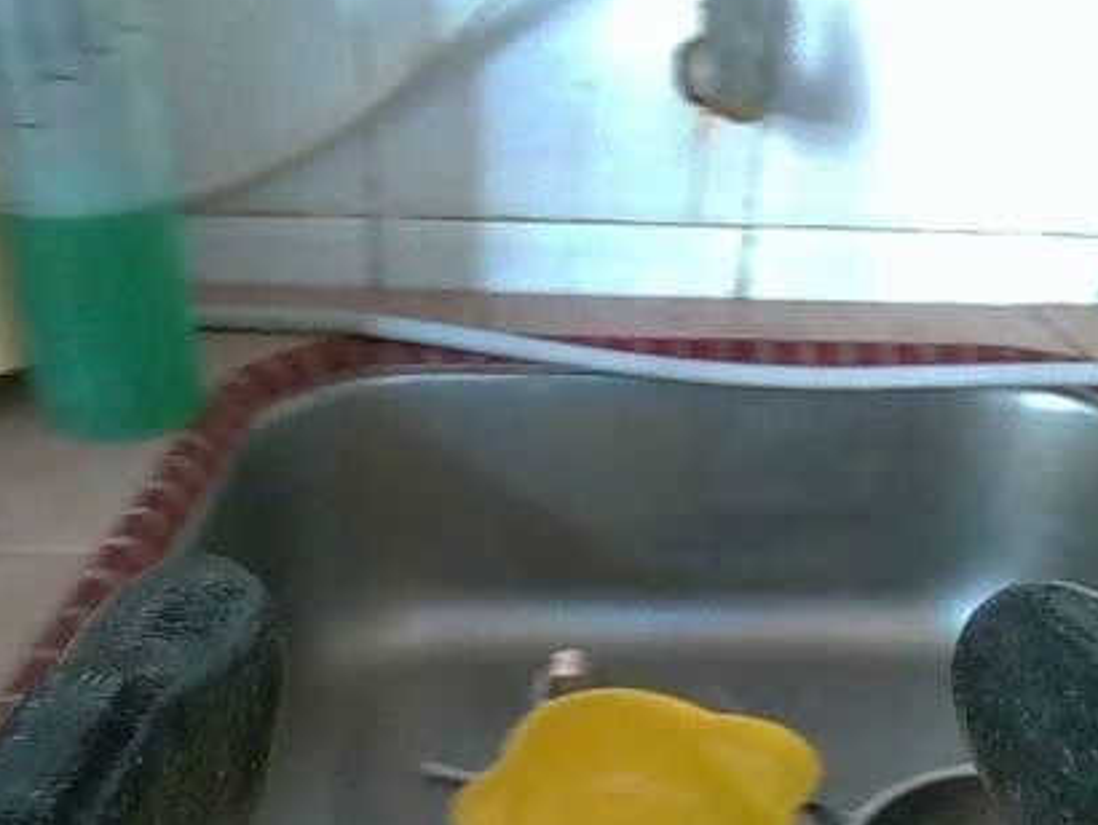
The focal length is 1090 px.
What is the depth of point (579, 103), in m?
0.502
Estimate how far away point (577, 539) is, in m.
0.516
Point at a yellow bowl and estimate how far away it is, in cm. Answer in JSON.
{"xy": [633, 802], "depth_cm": 39.8}
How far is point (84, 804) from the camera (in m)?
0.064
